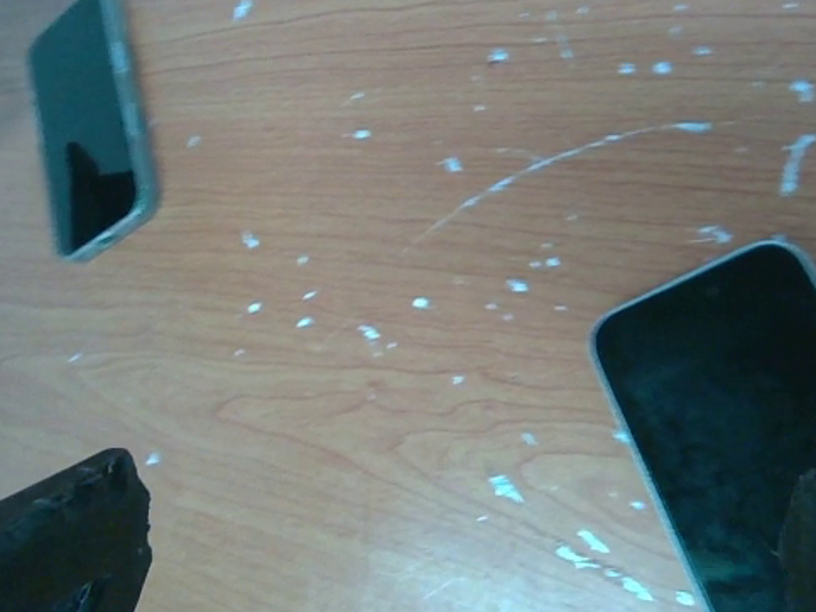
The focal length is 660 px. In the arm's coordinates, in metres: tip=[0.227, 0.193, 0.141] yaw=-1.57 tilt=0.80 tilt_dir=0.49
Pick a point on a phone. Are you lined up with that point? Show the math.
Phone: at (742, 384)
Going straight down, the gripper lands at: (648, 437)
Offset right in the picture ≈ 0.029 m
Offset up in the picture ≈ 0.016 m
Picture right, in the arm's axes = (cos(yaw), sin(yaw)) = (cos(-1.57), sin(-1.57)) = (0.001, -1.000)
Picture up, in the arm's axes = (-sin(yaw), cos(yaw)) = (1.000, 0.001)
Move = offset right · picture right + offset up · picture up = 0.029 · (0.001, -1.000) + 0.016 · (1.000, 0.001) = (0.016, -0.029) m
Target = tip + move = (0.227, 0.193) + (0.016, -0.029) = (0.243, 0.164) m
Length of the move = √(0.016² + (-0.029)²) = 0.033 m
Lined up (within 0.02 m)? 0.033 ≥ 0.02, so no
